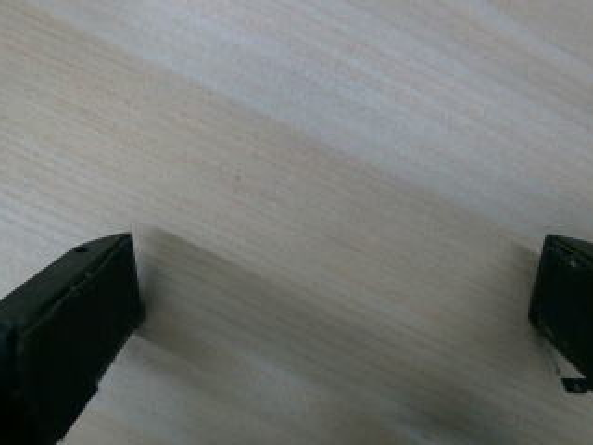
Prompt: Range to the spot at <497, 317> (centimeters)? No need to be exact. Use a full sentence.
Response: The picture puts the spot at <497, 317> at a depth of 10 cm.

Prompt: Range to the spot at <356, 23> (centimeters)? No need to be exact. Use a full sentence.
Response: The picture puts the spot at <356, 23> at a depth of 10 cm.

Prompt: Range to the spot at <227, 106> (centimeters)? No need to be exact. Use a full sentence.
Response: The picture puts the spot at <227, 106> at a depth of 10 cm.

Prompt: Range to the spot at <151, 63> (centimeters)? No need to be exact. Use a full sentence.
Response: The picture puts the spot at <151, 63> at a depth of 10 cm.

Prompt: Range to the spot at <375, 21> (centimeters)? No need to be exact. Use a full sentence.
Response: The picture puts the spot at <375, 21> at a depth of 10 cm.

Prompt: Range to the spot at <438, 117> (centimeters)? No need to be exact. Use a full sentence.
Response: The picture puts the spot at <438, 117> at a depth of 10 cm.

